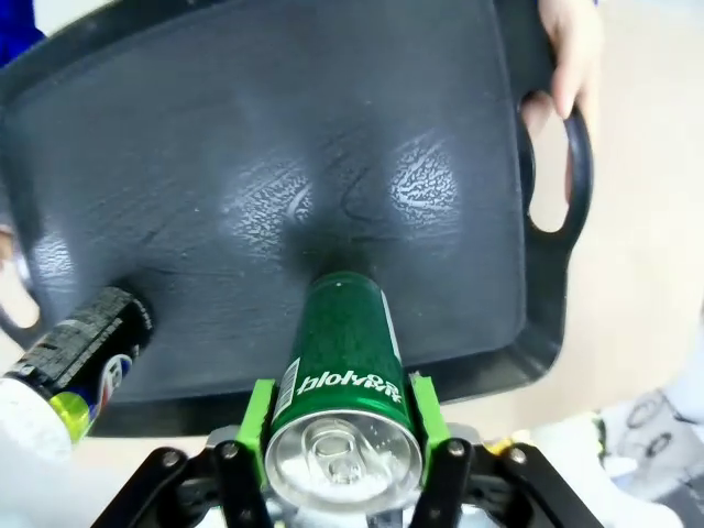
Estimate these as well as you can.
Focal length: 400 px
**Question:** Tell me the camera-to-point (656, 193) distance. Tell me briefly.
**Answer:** The depth of point (656, 193) is 40.7 cm.

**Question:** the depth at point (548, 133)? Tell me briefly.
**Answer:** Along the camera's viewing axis, point (548, 133) is 38.6 cm out.

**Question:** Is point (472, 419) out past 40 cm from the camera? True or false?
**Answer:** true

